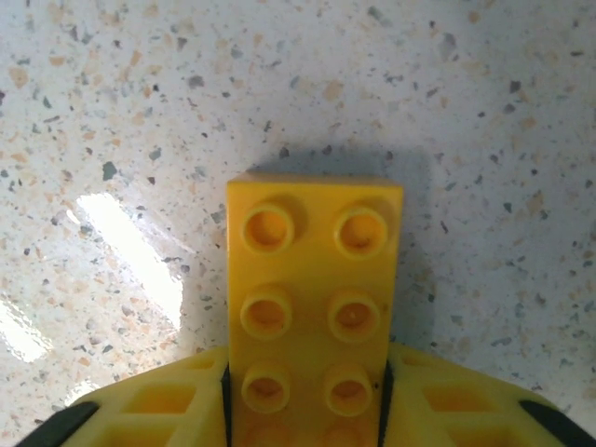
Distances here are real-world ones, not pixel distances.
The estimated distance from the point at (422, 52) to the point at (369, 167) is 2.6 cm.
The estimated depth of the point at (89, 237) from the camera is 8.7 cm.
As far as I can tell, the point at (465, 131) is 7.9 cm from the camera.
